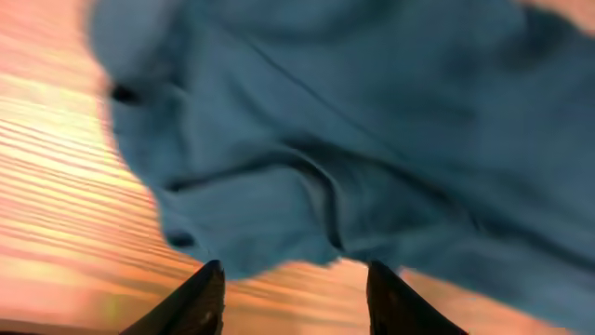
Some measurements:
Tell me how to nudge the arm so it's aiming right at the blue garment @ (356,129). (in centimeters) Roughly is fine.
4 cm right and 1 cm up
What is the depth gap between the gripper fingertips and the blue garment, along the approach direction only (centimeters)? Roughly is fine.
~13 cm
